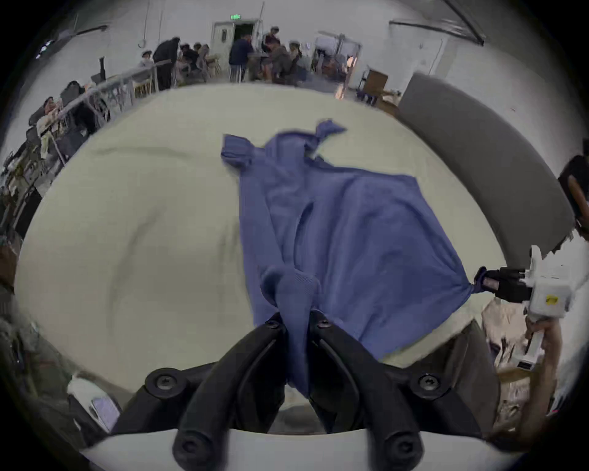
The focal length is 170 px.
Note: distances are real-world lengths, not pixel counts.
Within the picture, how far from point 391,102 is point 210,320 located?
511.4 cm

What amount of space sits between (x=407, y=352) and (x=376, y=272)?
0.145 meters

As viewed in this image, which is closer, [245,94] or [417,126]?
[245,94]

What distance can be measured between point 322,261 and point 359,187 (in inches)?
7.63

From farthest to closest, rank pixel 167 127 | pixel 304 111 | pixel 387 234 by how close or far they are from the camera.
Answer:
1. pixel 304 111
2. pixel 167 127
3. pixel 387 234

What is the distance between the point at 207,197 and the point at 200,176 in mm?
64

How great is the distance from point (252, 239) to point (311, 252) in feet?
0.268

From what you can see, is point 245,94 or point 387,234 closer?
point 387,234

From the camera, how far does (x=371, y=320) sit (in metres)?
0.172

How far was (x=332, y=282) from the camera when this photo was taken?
7.45 inches

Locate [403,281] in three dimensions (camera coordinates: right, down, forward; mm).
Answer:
(149, 62, 205)

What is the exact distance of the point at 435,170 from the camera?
601mm

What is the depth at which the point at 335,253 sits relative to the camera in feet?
0.779

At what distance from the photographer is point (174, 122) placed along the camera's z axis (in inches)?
16.08

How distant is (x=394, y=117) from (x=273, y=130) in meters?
1.324

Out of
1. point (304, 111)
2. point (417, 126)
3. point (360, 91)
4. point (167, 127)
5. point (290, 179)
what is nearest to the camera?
point (290, 179)

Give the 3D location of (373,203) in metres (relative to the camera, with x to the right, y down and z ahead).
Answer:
(0.156, -0.064, 0.320)

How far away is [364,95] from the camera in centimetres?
385.9

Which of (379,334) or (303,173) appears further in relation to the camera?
(303,173)

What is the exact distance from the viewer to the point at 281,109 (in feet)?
1.844

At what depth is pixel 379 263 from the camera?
0.694ft

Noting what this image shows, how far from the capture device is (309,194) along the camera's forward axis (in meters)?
0.291

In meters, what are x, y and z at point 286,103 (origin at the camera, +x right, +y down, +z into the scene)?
(-0.039, -0.585, 0.629)
